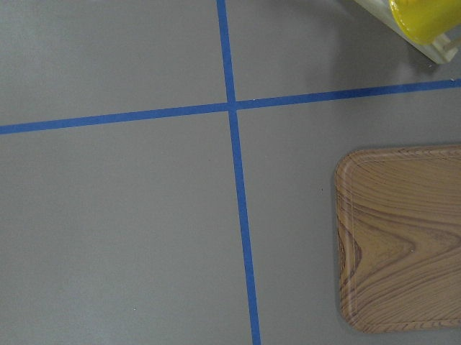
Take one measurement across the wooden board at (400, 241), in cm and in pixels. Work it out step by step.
Physical size ≈ 22.0 cm
Opposite edges: (397, 148), (404, 330)
Apparent size = √((404 - 397)² + (330 - 148)²) = 182 px
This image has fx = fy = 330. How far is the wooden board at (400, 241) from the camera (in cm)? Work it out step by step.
Depth = focal length · physical size / apparent size = 330 · 22.0 / 182 = 39.9 cm
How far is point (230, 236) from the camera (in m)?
0.41
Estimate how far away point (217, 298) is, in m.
0.41
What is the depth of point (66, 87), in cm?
40.6
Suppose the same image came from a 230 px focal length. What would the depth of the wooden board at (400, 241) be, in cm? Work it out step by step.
Depth = focal length · physical size / apparent size = 230 · 22.0 / 182 = 27.8 cm
